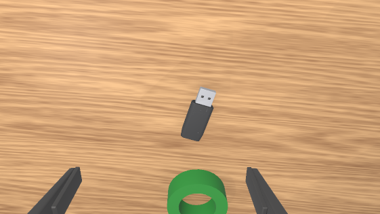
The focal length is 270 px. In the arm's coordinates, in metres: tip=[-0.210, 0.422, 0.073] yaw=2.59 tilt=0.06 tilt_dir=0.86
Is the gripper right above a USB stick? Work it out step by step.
USB stick: pixel (198, 115)
Where the gripper would land: (169, 117)
Offset right in the picture: about 0.023 m
Offset up in the picture: about 0.006 m
Picture right, in the arm's axes = (cos(yaw), sin(yaw)) = (cos(2.59), sin(2.59)) = (-0.852, 0.524)
Picture up, in the arm's axes = (-sin(yaw), cos(yaw)) = (-0.524, -0.852)
Move = offset right * picture right + offset up * picture up = 0.023 * (-0.852, 0.524) + 0.006 * (-0.524, -0.852) = (-0.023, 0.007) m
Goal = tip + move = (-0.210, 0.422) + (-0.023, 0.007) = (-0.233, 0.429) m
Distance to move = sqrt((-0.023)^2 + 0.007^2) = 0.024 m
Lined up (within 0.02 m)? 0.024 >= 0.02, so no
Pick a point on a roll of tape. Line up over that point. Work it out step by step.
Roll of tape: pixel (200, 211)
Where the gripper would land: (169, 117)
Offset right in the picture: about 0.028 m
Offset up in the picture: about -0.092 m
Picture right, in the arm's axes = (cos(yaw), sin(yaw)) = (cos(2.59), sin(2.59)) = (-0.852, 0.524)
Picture up, in the arm's axes = (-sin(yaw), cos(yaw)) = (-0.524, -0.852)
Move = offset right * picture right + offset up * picture up = 0.028 * (-0.852, 0.524) + (-0.092) * (-0.524, -0.852) = (0.024, 0.093) m
Goal = tip + move = (-0.210, 0.422) + (0.024, 0.093) = (-0.186, 0.515) m
Distance to move = sqrt(0.024^2 + 0.093^2) = 0.096 m
Already lined up (within 0.02 m)? 0.096 >= 0.02, so no
